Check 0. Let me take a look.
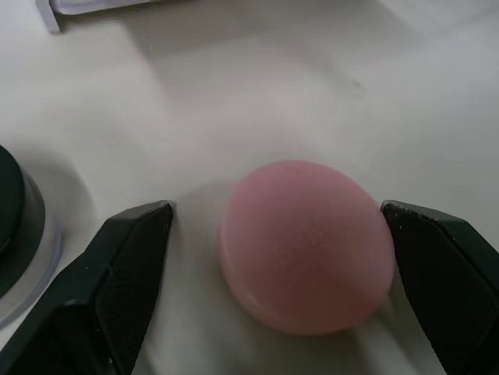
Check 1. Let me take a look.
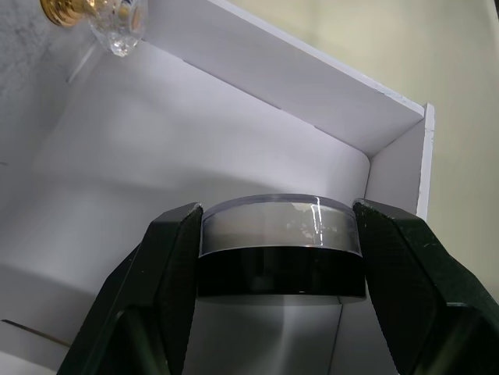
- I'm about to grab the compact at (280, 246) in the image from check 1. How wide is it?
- 0.025m
